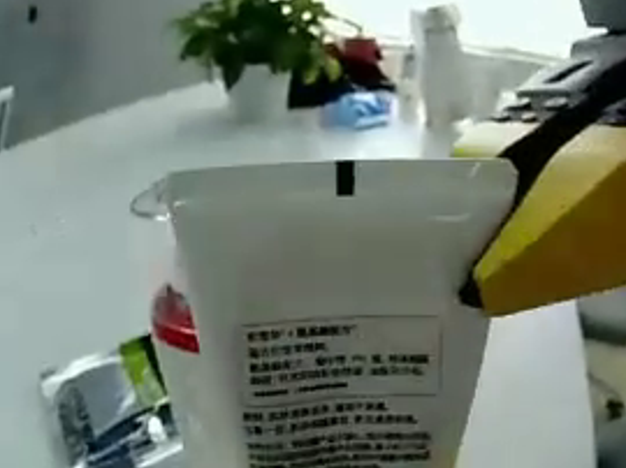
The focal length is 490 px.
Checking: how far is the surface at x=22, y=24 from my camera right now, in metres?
2.568 metres
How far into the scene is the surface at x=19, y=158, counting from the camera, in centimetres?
91.8 centimetres
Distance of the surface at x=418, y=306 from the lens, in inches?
3.0 inches
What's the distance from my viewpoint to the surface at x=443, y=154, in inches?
31.9 inches
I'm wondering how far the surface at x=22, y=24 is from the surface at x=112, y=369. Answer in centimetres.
322.2 centimetres
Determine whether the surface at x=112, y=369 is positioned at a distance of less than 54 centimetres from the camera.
yes
